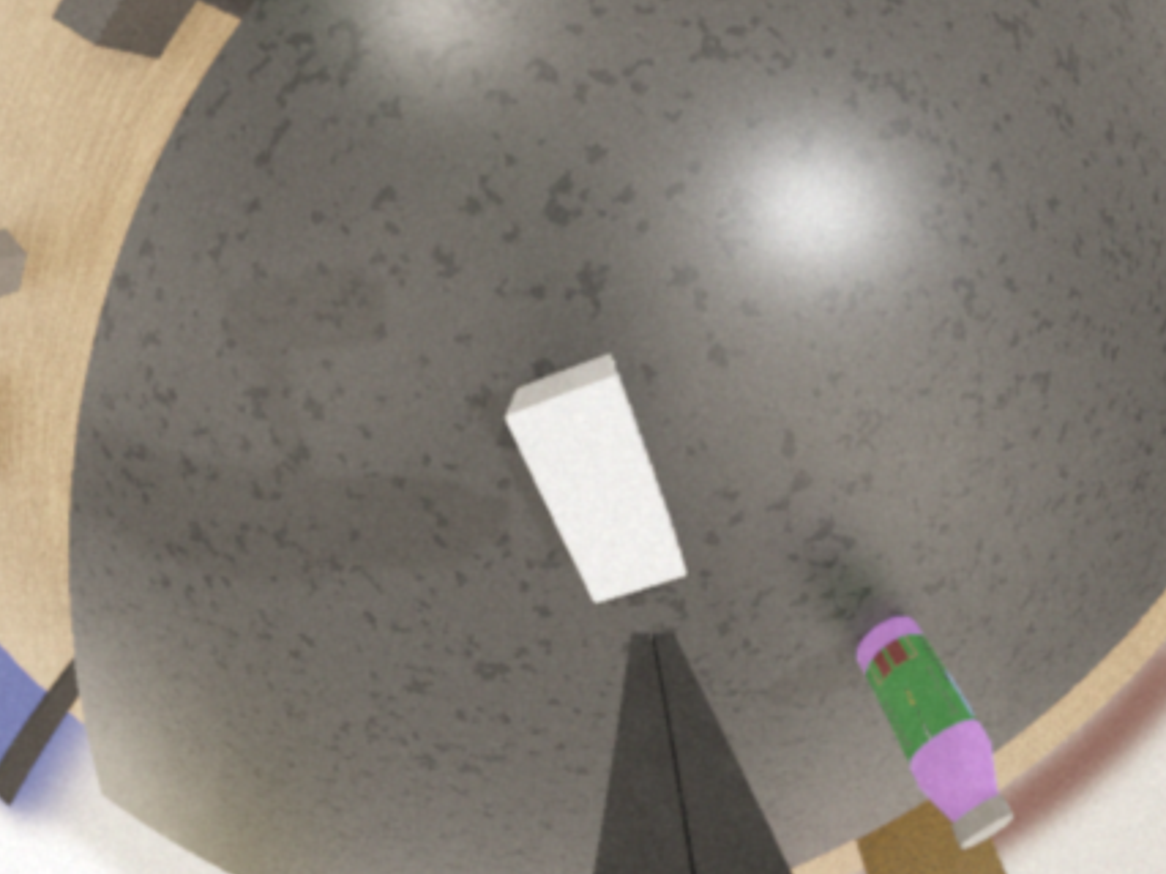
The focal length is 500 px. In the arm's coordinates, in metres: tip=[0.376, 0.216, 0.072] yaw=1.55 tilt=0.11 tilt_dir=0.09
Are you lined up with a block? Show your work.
Block: pixel (596, 476)
Going straight down, the gripper lands at: (628, 509)
Gap right in the picture ≈ -0.012 m
Gap up in the picture ≈ 0.013 m
Picture right, in the arm's axes = (cos(yaw), sin(yaw)) = (cos(1.55), sin(1.55)) = (0.021, 1.000)
Picture up, in the arm's axes = (-sin(yaw), cos(yaw)) = (-1.000, 0.021)
Move = gap right × picture right + gap up × picture up = -0.012 × (0.021, 1.000) + 0.013 × (-1.000, 0.021) = (-0.013, -0.012) m
Target = tip + move = (0.376, 0.216) + (-0.013, -0.012) = (0.363, 0.204) m
Distance to move = √((-0.013)² + (-0.012)²) = 0.018 m
Lined up (within 0.02 m)? 0.018 < 0.02, so yes
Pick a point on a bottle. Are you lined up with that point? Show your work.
Bottle: pixel (935, 727)
Going straight down, the gripper lands at: (628, 509)
Gap right in the picture ≈ 0.162 m
Gap up in the picture ≈ -0.100 m
Picture right, in the arm's axes = (cos(yaw), sin(yaw)) = (cos(1.55), sin(1.55)) = (0.021, 1.000)
Picture up, in the arm's axes = (-sin(yaw), cos(yaw)) = (-1.000, 0.021)
Move = gap right × picture right + gap up × picture up = 0.162 × (0.021, 1.000) + (-0.100) × (-1.000, 0.021) = (0.103, 0.160) m
Target = tip + move = (0.376, 0.216) + (0.103, 0.160) = (0.479, 0.376) m
Distance to move = √(0.103² + 0.160²) = 0.190 m
Lined up (within 0.02 m)? 0.190 ≥ 0.02, so no
